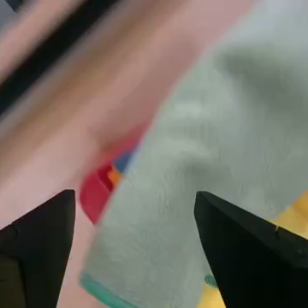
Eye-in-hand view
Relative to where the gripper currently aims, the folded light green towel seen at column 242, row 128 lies 8.5cm to the right and 0.4cm up.
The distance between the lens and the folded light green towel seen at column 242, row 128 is 20.8cm.
